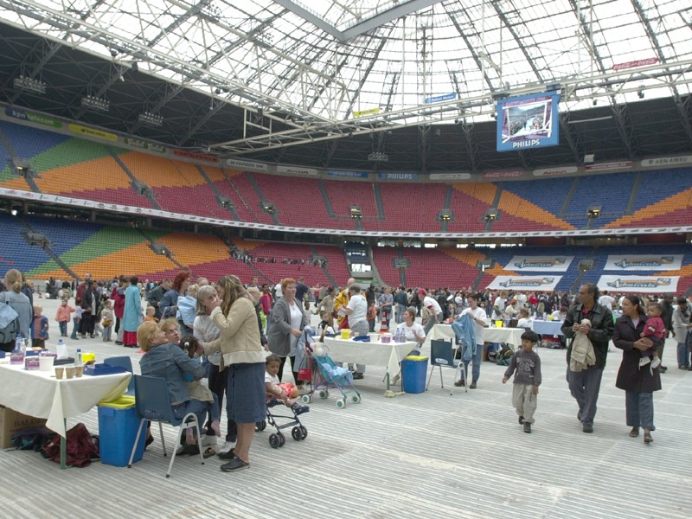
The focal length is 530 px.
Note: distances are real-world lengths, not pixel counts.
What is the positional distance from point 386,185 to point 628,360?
143 feet

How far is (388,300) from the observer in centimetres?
2344

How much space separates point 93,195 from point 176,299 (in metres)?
27.6

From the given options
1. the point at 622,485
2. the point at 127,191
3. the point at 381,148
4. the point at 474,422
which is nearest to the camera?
the point at 622,485

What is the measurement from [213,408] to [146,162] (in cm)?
3776

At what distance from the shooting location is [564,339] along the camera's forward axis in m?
16.9

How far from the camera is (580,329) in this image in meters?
6.63

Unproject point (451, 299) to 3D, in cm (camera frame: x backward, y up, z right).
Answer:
(-2519, -192, 501)

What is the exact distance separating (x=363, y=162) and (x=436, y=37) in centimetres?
1721

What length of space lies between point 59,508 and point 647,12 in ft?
101

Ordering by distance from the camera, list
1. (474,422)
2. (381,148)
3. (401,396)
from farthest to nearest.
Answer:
(381,148)
(401,396)
(474,422)

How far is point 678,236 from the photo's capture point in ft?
134

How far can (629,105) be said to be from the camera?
35.1 metres

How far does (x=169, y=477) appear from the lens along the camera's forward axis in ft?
15.8

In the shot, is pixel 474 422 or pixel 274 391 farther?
pixel 474 422

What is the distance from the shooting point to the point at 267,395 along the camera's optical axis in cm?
619

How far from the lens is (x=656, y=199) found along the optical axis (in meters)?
40.0

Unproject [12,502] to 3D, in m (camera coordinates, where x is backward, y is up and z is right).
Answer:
(-4.17, -1.95, -2.67)

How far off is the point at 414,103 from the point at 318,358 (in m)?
32.3

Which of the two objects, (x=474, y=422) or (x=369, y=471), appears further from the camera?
(x=474, y=422)

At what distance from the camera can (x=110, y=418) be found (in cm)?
510

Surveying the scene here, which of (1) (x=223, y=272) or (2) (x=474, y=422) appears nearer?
(2) (x=474, y=422)

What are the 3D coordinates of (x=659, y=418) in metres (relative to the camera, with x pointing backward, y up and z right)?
(-7.78, -2.32, 4.59)
